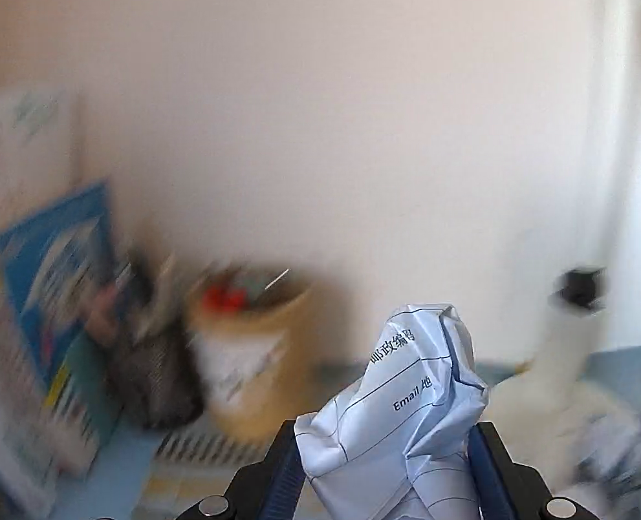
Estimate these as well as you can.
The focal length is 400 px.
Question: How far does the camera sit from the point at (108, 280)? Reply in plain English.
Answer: From the viewpoint of this photo, the point at (108, 280) is 32.4 centimetres away.

